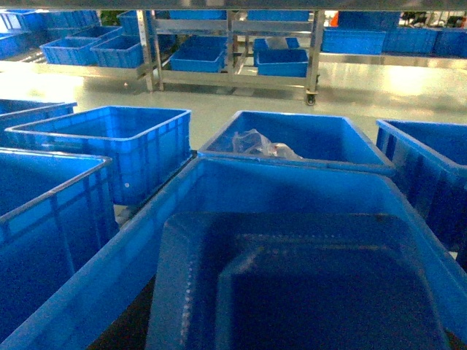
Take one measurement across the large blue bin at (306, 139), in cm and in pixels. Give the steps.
Real size ~ 34.1 cm
Opposite edges: (219, 130), (376, 147)
Size in the image = sqrt((376 - 219)**2 + (147 - 130)**2) = 158 px
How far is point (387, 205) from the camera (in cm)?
42.0
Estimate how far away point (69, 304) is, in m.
0.212
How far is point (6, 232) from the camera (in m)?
0.318
